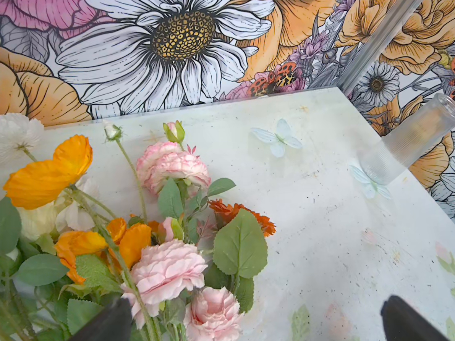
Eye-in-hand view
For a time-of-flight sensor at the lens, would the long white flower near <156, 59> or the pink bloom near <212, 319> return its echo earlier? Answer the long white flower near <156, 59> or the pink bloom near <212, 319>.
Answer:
the pink bloom
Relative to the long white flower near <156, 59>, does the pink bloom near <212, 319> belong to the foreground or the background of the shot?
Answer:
the foreground
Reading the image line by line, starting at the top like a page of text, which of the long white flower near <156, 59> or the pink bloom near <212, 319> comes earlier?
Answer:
the long white flower
